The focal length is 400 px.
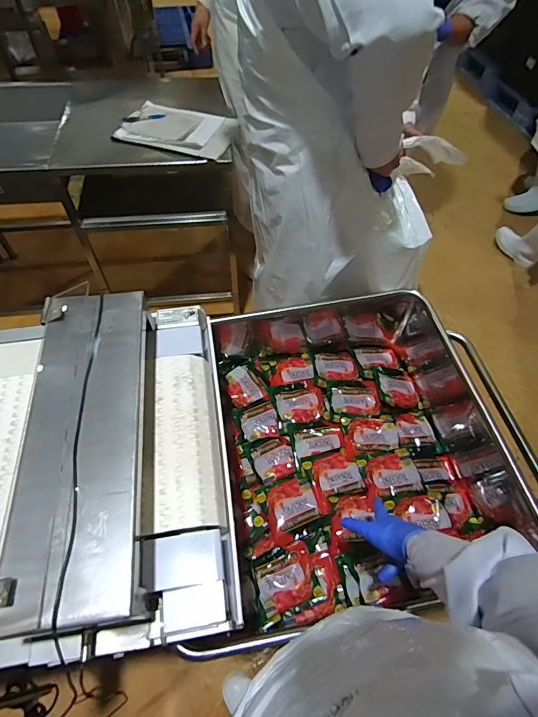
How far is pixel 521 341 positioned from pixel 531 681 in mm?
1978

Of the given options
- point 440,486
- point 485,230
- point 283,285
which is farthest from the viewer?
point 485,230

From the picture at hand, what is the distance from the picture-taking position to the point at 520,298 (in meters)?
1.957

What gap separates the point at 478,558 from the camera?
40.4cm

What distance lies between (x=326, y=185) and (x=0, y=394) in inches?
28.31

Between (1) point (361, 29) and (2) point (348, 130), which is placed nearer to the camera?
(1) point (361, 29)

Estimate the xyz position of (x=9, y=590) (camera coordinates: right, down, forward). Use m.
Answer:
(-0.282, 0.252, 0.439)

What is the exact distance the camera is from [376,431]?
998 mm

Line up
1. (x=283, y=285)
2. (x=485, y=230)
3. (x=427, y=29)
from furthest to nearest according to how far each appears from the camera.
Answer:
(x=485, y=230)
(x=283, y=285)
(x=427, y=29)

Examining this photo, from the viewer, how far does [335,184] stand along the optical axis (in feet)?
2.661

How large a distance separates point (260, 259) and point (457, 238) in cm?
143.5

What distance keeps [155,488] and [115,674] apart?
34.03 inches

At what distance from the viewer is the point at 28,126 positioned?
65.94 inches

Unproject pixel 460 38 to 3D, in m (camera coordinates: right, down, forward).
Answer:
(0.603, -1.009, 1.272)

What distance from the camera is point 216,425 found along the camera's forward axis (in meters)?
0.710

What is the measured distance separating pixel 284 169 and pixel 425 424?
0.717m

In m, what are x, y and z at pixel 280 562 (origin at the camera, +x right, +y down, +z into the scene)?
(0.024, 0.441, 0.871)

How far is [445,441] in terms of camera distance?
1.047 meters

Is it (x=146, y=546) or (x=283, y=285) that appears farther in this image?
(x=283, y=285)

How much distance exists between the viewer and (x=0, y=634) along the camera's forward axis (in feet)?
1.376

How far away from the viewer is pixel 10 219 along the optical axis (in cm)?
203.4

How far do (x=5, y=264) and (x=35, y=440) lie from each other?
1.924 m

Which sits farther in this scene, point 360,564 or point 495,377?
point 495,377
